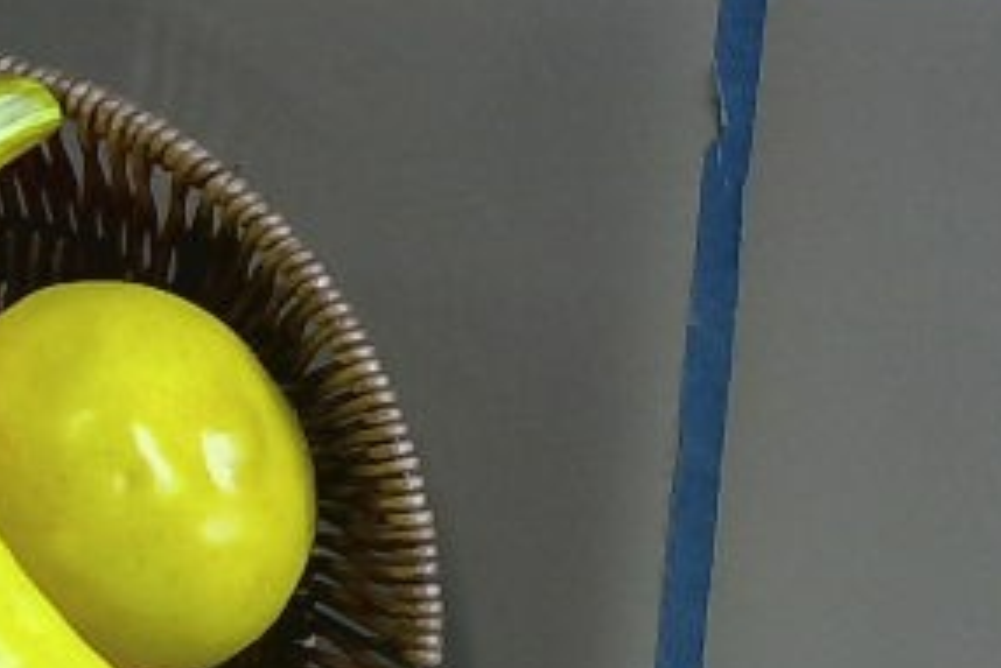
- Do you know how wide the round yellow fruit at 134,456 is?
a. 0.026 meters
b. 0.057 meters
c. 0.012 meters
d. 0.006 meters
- b. 0.057 meters
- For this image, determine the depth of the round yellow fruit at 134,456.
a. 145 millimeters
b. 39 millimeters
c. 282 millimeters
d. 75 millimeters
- c. 282 millimeters
